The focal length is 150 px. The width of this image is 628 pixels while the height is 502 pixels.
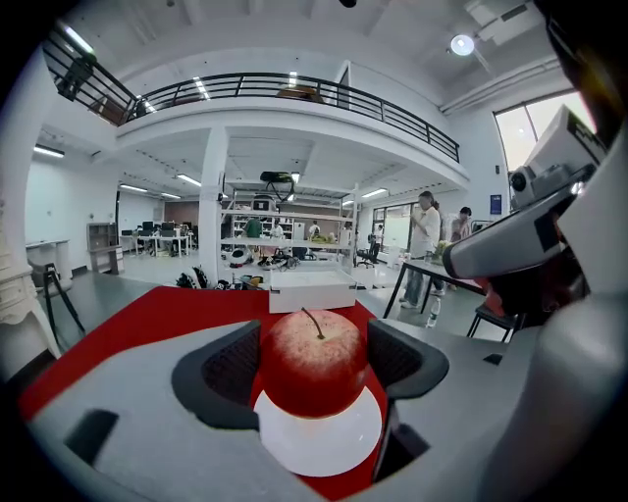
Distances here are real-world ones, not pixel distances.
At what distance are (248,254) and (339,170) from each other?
314.3 cm

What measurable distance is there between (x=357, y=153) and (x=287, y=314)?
3.353 metres

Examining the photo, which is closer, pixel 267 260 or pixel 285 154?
pixel 267 260

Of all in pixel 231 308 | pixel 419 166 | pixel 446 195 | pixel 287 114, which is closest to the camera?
pixel 231 308

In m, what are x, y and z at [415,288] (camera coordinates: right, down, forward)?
(1.417, 0.554, 1.800)

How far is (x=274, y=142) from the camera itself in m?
2.438

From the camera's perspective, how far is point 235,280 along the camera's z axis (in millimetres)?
2598

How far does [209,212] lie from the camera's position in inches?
66.91

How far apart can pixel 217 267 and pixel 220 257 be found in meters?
0.150

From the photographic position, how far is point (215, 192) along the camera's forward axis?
1.677 meters

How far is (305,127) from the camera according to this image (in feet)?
5.695

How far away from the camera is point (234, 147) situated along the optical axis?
8.228ft

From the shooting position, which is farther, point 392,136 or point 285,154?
point 285,154

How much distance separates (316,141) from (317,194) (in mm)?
919

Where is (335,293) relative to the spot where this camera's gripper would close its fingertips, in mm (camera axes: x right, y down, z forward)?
(50, 70, 289)

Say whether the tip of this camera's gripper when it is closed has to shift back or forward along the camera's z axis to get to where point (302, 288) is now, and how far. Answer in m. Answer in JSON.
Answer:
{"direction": "forward", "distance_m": 0.263}

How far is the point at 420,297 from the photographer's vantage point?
1.798 meters

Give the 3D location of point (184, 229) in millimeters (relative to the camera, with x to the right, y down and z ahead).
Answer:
(-4831, -726, 4493)

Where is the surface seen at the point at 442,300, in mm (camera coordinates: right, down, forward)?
(2170, 873, 1980)

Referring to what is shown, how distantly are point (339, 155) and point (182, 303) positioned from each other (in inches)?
138.06

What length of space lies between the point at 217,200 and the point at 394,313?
277.0 centimetres

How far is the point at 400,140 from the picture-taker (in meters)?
2.024

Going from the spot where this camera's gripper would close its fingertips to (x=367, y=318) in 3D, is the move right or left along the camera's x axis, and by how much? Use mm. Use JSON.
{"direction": "right", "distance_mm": 136}

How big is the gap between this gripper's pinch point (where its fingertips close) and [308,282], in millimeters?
294

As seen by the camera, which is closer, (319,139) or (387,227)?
(319,139)

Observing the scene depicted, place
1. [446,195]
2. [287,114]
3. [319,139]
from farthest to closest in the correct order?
[446,195] > [319,139] > [287,114]

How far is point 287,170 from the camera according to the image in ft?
12.502
